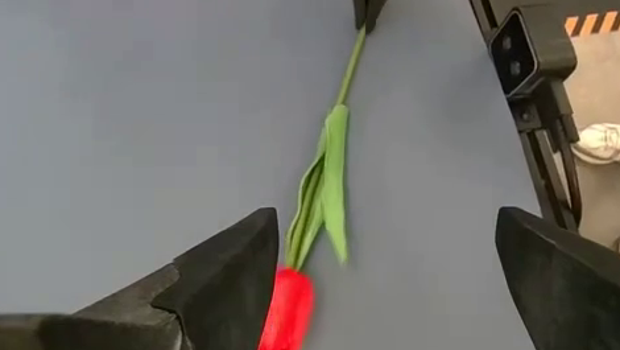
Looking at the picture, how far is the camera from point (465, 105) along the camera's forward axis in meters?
0.284

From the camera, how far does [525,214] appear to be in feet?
0.321

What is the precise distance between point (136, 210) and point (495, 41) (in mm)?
262

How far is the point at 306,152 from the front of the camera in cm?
28.1

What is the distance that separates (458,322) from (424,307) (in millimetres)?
22

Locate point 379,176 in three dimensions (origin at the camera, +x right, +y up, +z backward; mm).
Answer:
(45, -1, -274)

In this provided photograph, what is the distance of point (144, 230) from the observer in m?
0.273

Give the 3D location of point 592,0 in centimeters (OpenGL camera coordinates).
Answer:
(84.9, 52.3, -117.9)

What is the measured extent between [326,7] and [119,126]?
16.7cm

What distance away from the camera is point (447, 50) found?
29.6 centimetres

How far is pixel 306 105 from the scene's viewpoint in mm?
291

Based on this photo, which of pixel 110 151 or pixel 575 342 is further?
pixel 110 151

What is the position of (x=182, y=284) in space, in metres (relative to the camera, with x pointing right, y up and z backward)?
(-0.020, -0.017, -0.070)

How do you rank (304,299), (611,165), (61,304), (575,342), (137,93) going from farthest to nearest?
1. (611,165)
2. (137,93)
3. (61,304)
4. (304,299)
5. (575,342)

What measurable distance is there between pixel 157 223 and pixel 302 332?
11.3 centimetres

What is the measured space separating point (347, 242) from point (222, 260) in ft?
0.628

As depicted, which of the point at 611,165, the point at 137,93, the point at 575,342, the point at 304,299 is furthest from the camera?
the point at 611,165

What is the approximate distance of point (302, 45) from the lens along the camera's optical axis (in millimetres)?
304

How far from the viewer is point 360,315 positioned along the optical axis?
251 millimetres

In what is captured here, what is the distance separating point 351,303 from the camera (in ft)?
0.831

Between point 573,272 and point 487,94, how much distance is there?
0.238 m

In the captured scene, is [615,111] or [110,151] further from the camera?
[615,111]

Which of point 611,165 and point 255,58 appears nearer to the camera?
point 255,58
